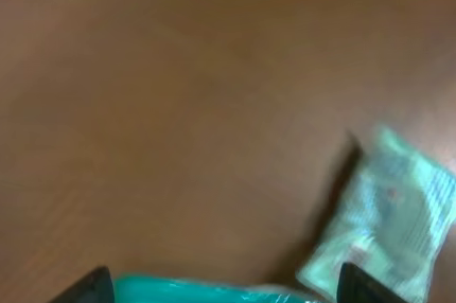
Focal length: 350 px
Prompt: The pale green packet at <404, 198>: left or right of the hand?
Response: Right.

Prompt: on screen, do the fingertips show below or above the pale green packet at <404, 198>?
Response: Below.

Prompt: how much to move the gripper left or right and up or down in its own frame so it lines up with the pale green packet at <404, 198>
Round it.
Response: 11 cm to the right; 5 cm down.

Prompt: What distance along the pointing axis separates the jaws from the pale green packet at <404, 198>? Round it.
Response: Around 12 cm.

